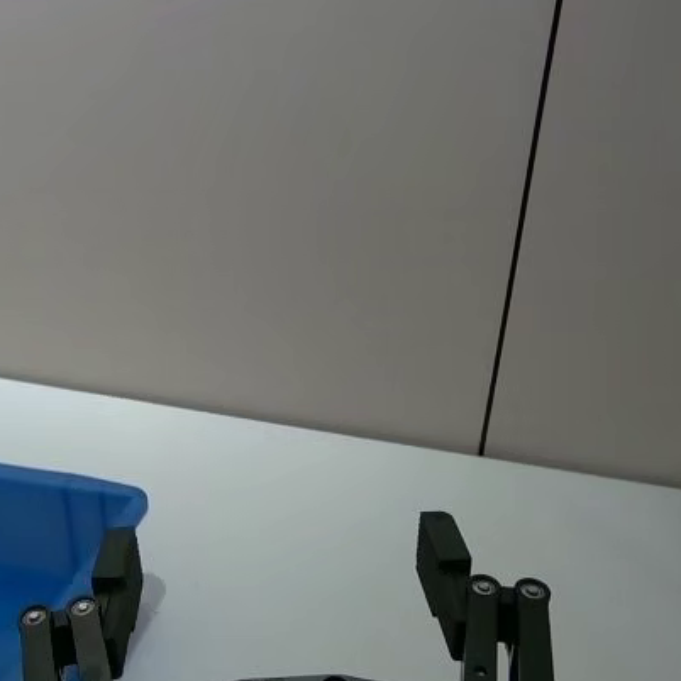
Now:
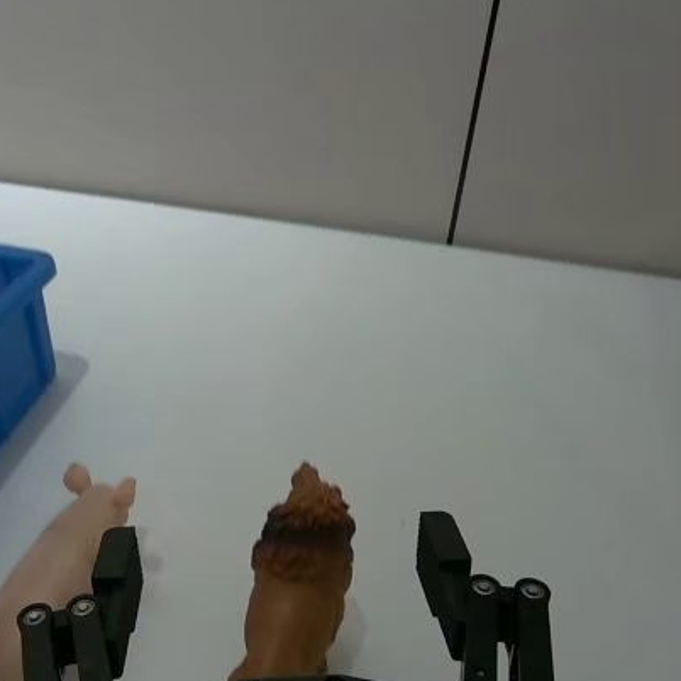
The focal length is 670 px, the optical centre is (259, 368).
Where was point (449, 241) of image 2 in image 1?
[481, 451]
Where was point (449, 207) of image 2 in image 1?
[480, 418]
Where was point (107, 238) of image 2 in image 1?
[168, 446]
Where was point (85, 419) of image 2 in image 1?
[169, 643]
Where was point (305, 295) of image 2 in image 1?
[357, 508]
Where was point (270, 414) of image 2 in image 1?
[341, 638]
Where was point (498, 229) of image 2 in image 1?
[526, 441]
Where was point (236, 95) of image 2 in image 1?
[287, 322]
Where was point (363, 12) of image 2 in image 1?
[401, 262]
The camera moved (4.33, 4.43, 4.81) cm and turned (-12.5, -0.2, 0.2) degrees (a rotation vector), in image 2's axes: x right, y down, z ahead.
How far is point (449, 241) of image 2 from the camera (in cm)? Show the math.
Match in image 1: (481, 451)
Lens distortion: small
With the camera's turn undone = (481, 451) rotated by (12.5, 0.2, -0.2) degrees = (483, 303)
Disparity in y = 303 - 241 = 62 px
Pixels from centre = 303 - 368 = -65 px
Depth = (focal length × move down - pixels from centre × move ahead) / disparity = (670 × 4.43 - (-65) × 4.81) / 62 = (2968.1 - (-312.65)) / 62 = 3280.75 / 62 = 52.9 cm
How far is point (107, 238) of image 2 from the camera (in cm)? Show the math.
Match in image 1: (168, 446)
Lens distortion: small
With the camera's turn undone = (168, 446) rotated by (12.5, 0.2, -0.2) degrees = (171, 300)
Disparity in x = 171 - 107 = 64 px
Pixels from centre = 171 - 259 = -88 px
Depth = (focal length × move right - pixels from centre × move ahead) / disparity = (670 × 4.33 - (-88) × 4.81) / 64 = (2901.1 - (-423.28)) / 64 = 3324.38 / 64 = 51.9 cm
